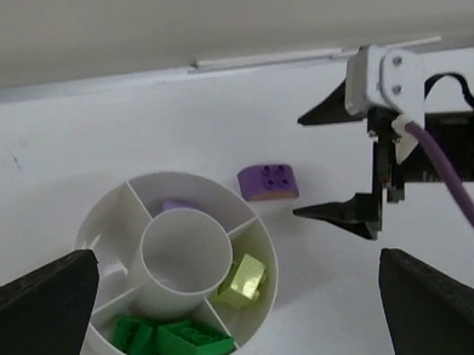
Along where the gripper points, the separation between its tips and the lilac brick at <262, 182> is 9.5 inches.
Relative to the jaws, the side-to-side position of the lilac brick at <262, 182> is 0.6 inches right.
